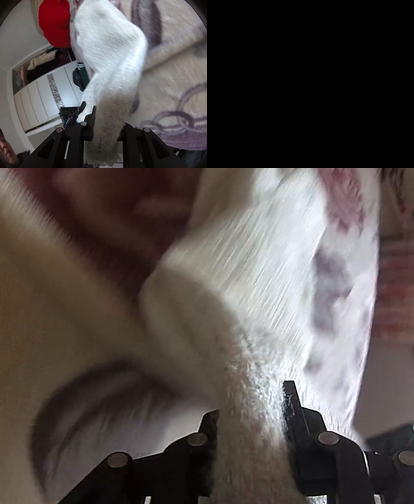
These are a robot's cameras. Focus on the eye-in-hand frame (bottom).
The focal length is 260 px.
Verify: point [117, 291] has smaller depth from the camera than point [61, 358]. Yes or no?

No

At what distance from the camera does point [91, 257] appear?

19.7 centimeters

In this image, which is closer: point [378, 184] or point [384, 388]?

Point [378, 184]

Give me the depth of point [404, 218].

120.1 centimeters

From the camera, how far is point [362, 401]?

132.4 centimeters

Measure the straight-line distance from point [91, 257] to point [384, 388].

156.5 centimeters

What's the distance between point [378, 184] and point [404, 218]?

64.8 centimeters

